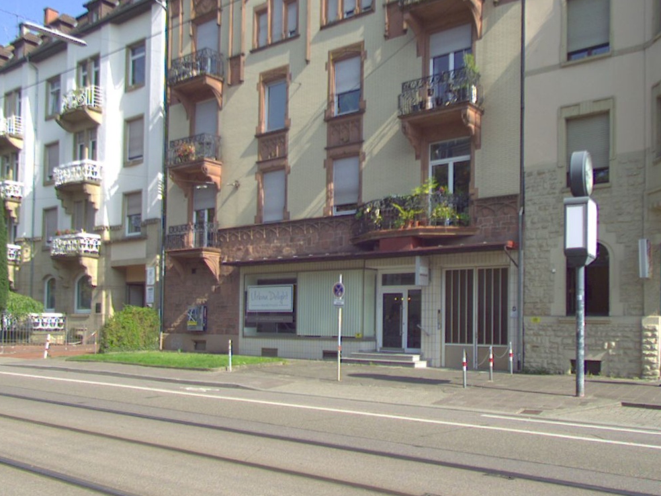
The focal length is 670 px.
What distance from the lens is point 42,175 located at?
3677 centimetres

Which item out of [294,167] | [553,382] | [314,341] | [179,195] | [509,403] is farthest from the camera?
[179,195]

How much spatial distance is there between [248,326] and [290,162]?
21.1ft

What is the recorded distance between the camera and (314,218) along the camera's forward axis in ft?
80.4

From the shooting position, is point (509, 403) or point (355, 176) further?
point (355, 176)

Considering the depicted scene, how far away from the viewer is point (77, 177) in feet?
111

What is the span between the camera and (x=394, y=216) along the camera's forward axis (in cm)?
2240

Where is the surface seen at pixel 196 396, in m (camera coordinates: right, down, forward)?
(-2.92, 3.13, 14.30)

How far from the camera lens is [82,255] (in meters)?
31.8

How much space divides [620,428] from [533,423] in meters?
1.38

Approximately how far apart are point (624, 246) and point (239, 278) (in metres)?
14.3

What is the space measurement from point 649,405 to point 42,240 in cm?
3222

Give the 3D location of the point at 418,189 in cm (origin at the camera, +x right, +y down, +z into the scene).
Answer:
(270, -173, 2113)

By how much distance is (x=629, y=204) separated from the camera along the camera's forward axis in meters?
18.1

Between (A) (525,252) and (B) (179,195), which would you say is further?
(B) (179,195)

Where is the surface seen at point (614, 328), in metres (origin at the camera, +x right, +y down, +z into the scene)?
(7.47, 2.07, 17.89)

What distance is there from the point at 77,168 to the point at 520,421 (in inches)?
1050

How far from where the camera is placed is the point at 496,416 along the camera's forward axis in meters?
12.7

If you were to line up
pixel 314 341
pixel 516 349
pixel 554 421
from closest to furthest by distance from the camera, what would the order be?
pixel 554 421 → pixel 516 349 → pixel 314 341

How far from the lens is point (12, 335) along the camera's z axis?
32.4 m

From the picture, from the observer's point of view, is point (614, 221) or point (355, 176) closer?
point (614, 221)

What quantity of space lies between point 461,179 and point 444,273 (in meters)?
5.82

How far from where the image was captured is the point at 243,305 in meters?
26.3
